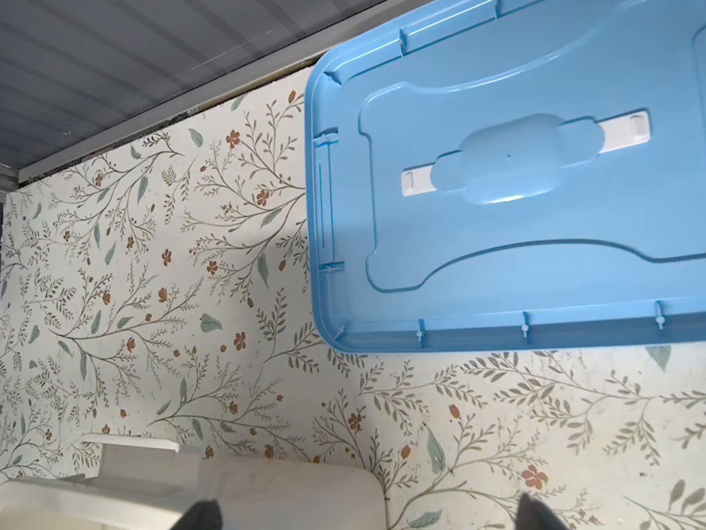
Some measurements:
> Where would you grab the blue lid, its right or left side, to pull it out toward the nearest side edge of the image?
right
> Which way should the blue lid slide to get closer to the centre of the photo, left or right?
left
